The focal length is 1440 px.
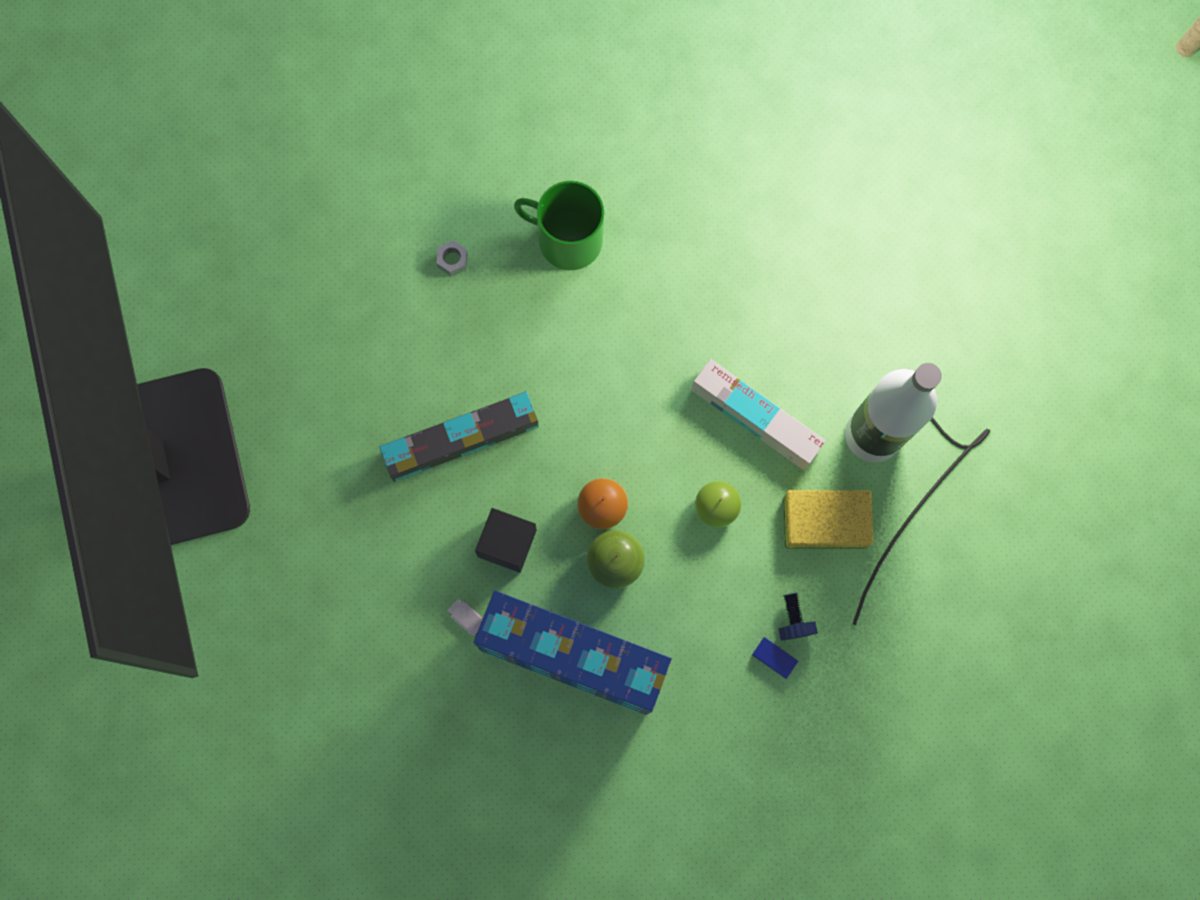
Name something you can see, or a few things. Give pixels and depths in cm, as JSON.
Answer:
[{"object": "monitor", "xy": [111, 423], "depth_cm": 160.2}]

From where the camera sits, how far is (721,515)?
1825 mm

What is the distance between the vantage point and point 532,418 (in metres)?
1.86

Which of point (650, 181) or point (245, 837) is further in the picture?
point (650, 181)

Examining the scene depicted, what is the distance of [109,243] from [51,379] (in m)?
0.57

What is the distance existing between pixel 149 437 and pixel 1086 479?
121.0cm

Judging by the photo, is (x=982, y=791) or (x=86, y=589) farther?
(x=982, y=791)

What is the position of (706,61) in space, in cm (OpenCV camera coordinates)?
(14.9, -54.2, 200.9)

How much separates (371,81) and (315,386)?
1.444 feet

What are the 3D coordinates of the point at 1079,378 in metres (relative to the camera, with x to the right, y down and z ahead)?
(0.641, -0.096, 1.923)

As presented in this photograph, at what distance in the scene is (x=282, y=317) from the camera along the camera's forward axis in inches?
75.61

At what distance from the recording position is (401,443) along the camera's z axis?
1848 mm

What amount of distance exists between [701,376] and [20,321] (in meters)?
0.91

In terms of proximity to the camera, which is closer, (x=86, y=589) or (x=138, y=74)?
(x=86, y=589)

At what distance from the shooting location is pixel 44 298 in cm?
146.7

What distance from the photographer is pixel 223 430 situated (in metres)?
1.88

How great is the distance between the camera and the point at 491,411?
1.86 m

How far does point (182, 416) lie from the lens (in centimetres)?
188.0
